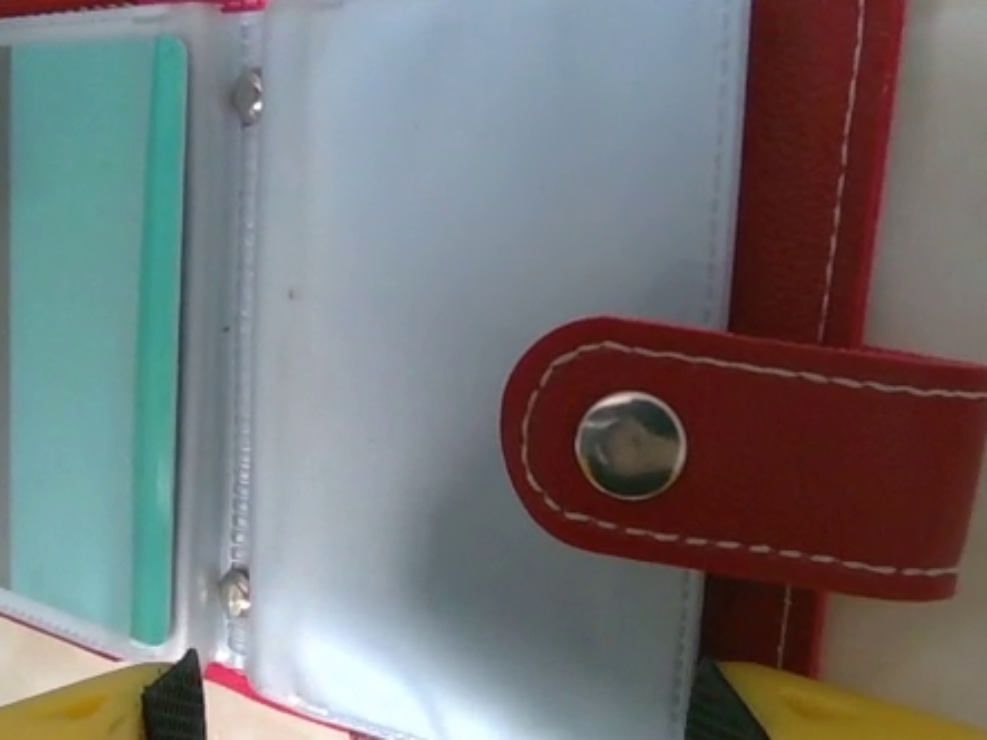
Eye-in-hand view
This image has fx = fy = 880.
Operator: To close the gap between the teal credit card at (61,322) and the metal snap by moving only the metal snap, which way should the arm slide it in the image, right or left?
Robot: Left
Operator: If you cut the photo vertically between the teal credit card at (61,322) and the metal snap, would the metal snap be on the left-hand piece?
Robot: No
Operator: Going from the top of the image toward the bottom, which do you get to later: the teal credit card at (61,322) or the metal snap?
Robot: The metal snap
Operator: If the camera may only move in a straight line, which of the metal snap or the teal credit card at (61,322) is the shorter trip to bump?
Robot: The metal snap
